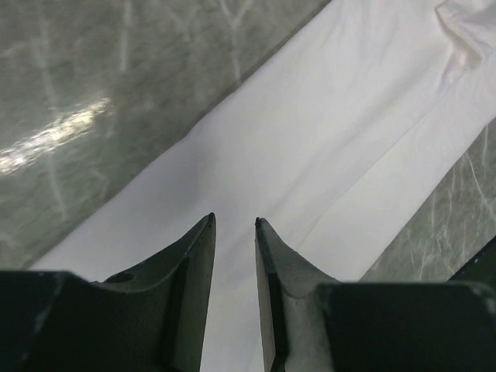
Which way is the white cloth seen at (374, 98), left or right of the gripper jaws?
right
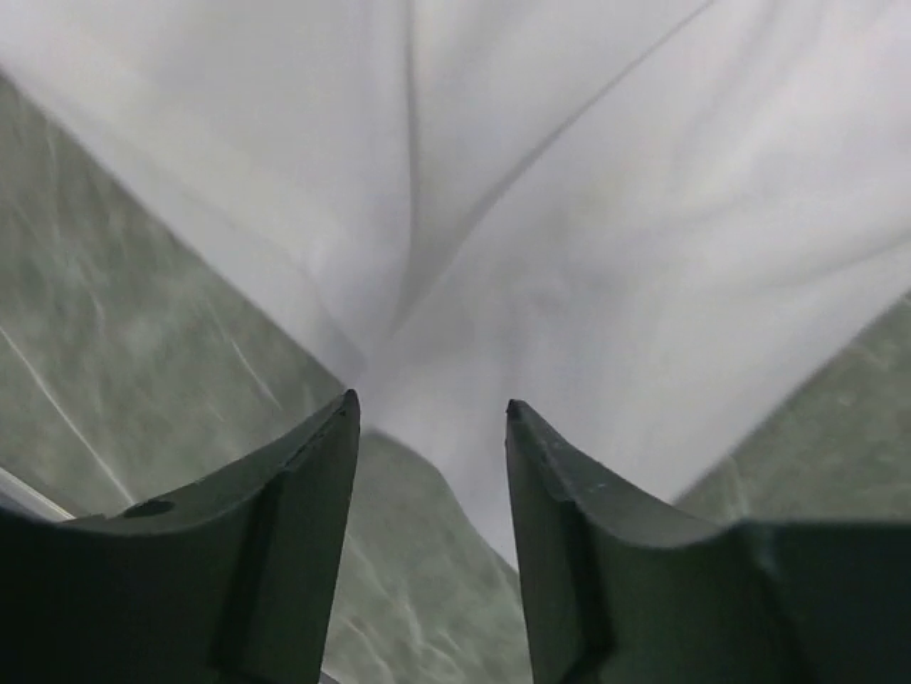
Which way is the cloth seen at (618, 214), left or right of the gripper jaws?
right
